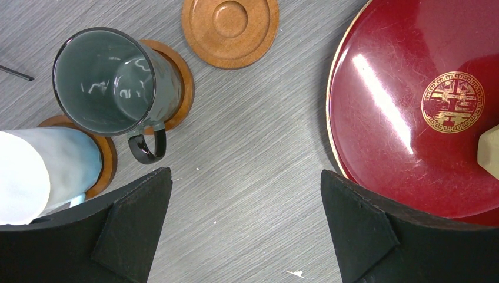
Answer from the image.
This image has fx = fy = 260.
Q: What lateral offset separates the gold emblem from the gripper's fingertips, in centimetres? Digits only. Positive means right.
A: 24
Q: Tool tip moves 23 cm along its heading. Still short of the gold emblem afterwards?
A: no
